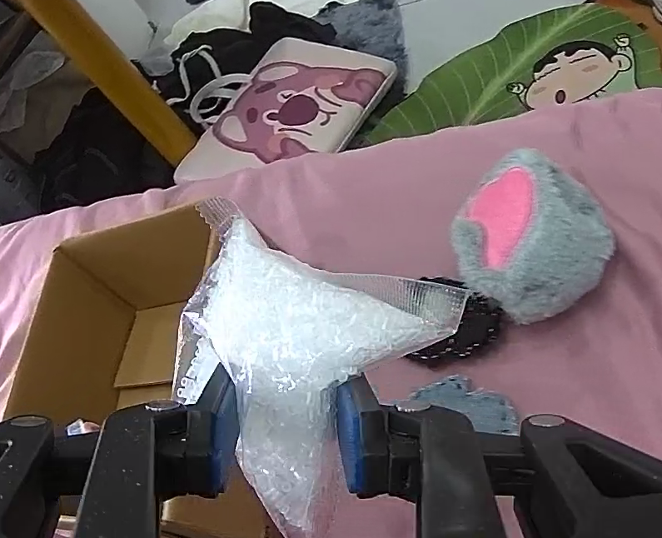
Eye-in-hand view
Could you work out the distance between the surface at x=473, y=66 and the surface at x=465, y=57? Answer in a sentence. The estimated distance from the surface at x=465, y=57 to the surface at x=473, y=66 is 3 cm.
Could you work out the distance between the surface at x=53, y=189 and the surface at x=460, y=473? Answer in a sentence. The estimated distance from the surface at x=460, y=473 to the surface at x=53, y=189 is 134 cm.
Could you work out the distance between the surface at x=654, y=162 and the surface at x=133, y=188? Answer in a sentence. The estimated distance from the surface at x=133, y=188 to the surface at x=654, y=162 is 104 cm.
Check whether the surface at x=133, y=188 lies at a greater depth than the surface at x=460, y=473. Yes
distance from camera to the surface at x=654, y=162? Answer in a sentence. The distance from the camera to the surface at x=654, y=162 comes out to 34 cm.
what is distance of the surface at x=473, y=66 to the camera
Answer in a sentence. The surface at x=473, y=66 sits 109 cm from the camera.
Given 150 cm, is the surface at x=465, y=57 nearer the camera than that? Yes
